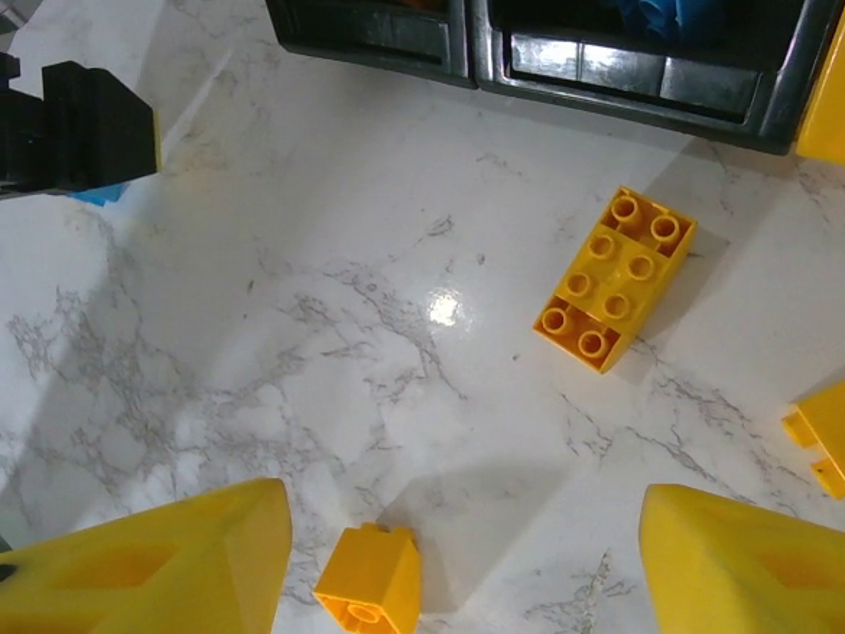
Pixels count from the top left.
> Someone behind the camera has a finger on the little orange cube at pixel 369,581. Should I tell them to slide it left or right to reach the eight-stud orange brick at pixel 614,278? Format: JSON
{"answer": "right"}
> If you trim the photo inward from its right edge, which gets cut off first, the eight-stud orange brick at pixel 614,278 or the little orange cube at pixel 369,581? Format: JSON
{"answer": "the eight-stud orange brick"}
